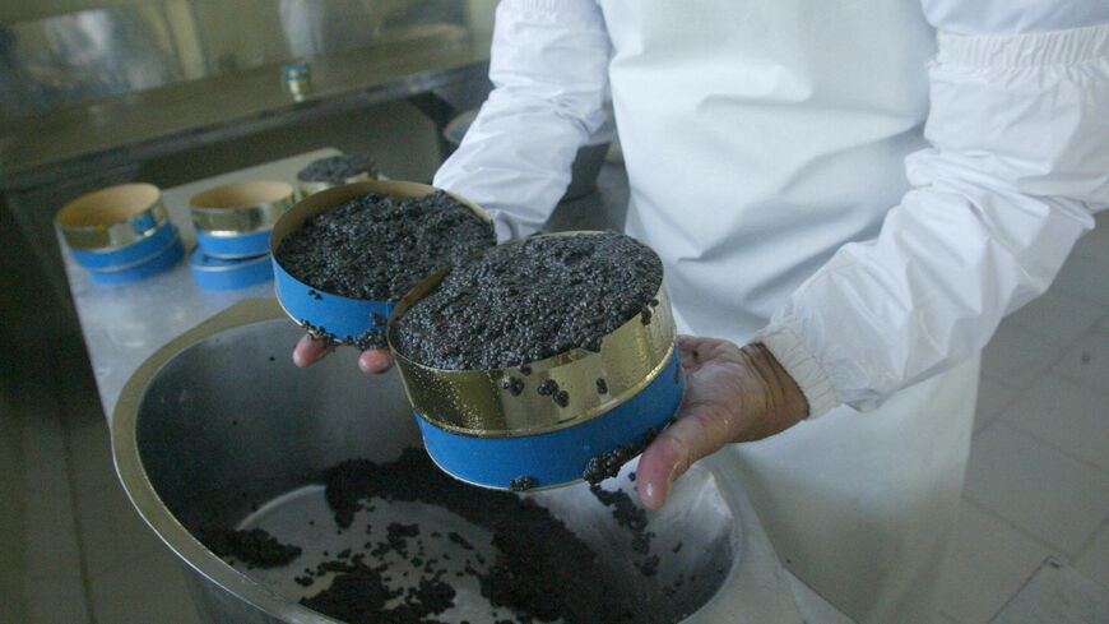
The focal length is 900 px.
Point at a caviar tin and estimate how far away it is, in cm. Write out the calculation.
Pixel: (533, 419)
Edge pixels: (418, 424), (683, 383)
Size in pixels = sqrt((683 - 418)**2 + (424 - 383)**2) = 268 px
Physical size ~ 15.6 cm
Depth = focal length * physical size / size in pixels = 900 * 15.6 / 268 = 52.4 cm
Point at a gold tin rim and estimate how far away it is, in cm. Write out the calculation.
Pixel: (567, 369)
Edge pixels: (409, 394), (672, 354)
Size in pixels = sqrt((672 - 409)**2 + (394 - 354)**2) = 266 px
Physical size ~ 15.1 cm
Depth = focal length * physical size / size in pixels = 900 * 15.1 / 266 = 51.1 cm
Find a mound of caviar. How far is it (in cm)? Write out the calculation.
Pixel: (530, 301)
Edge pixels: (395, 345), (660, 263)
Size in pixels = sqrt((660 - 395)**2 + (345 - 263)**2) = 277 px
Physical size ~ 17.2 cm
Depth = focal length * physical size / size in pixels = 900 * 17.2 / 277 = 55.9 cm
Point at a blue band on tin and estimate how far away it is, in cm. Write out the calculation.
Pixel: (557, 444)
Edge pixels: (440, 467), (680, 403)
Size in pixels = sqrt((680 - 440)**2 + (467 - 403)**2) = 248 px
Physical size ~ 14.7 cm
Depth = focal length * physical size / size in pixels = 900 * 14.7 / 248 = 53.3 cm
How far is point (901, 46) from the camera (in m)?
0.664
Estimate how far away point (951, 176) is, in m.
0.628
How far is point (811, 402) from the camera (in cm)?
65.1
